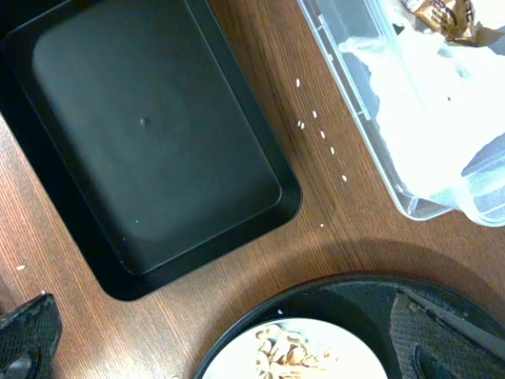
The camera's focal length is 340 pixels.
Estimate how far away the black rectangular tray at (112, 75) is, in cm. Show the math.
Physical span ≈ 19.5 cm
Opposite edges: (30, 162), (233, 58)
Span in pixels = √((233 − 30)² + (162 − 58)²) = 228 px
Depth = focal length × physical span / span in pixels = 340 × 19.5 / 228 = 29.1 cm
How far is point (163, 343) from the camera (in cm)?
33.3
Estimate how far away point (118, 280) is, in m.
0.309
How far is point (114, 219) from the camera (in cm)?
32.0
